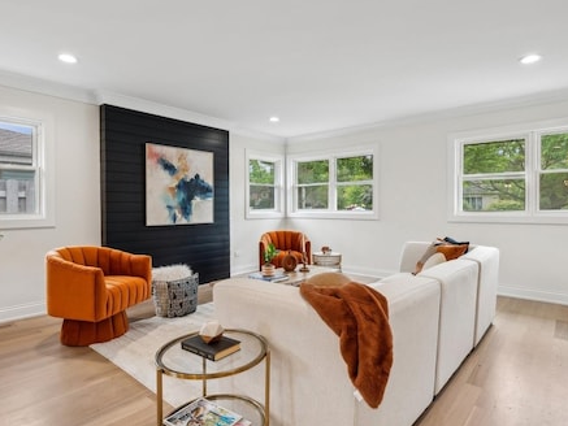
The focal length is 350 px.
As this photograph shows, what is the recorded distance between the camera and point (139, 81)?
3.73 m

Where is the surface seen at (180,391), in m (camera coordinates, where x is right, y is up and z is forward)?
(-0.65, -1.12, 2.21)

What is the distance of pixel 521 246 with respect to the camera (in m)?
4.25

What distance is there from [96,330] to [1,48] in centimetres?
253

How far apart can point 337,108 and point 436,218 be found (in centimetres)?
210

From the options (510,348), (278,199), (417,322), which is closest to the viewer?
(417,322)

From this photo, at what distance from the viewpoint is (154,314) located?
12.2ft

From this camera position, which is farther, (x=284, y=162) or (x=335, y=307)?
(x=284, y=162)

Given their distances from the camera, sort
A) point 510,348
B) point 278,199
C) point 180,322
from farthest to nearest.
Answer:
point 278,199, point 180,322, point 510,348

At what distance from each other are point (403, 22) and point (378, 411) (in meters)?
2.50

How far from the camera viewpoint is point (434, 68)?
3312 mm

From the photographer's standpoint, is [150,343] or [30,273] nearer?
[150,343]

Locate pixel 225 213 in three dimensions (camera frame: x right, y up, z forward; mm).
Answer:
(-925, -7, 5514)

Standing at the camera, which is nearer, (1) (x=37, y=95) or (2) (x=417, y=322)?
(2) (x=417, y=322)

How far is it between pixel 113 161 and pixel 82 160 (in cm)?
33

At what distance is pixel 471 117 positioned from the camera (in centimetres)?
458

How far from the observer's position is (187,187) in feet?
16.3

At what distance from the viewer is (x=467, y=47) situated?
2863 mm

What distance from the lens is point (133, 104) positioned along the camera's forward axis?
14.2 feet

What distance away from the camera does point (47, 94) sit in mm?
3811

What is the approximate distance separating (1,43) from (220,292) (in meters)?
2.88

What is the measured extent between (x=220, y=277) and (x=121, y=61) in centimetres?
330

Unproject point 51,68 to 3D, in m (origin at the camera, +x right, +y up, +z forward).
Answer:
(-2.26, 1.41, 3.38)
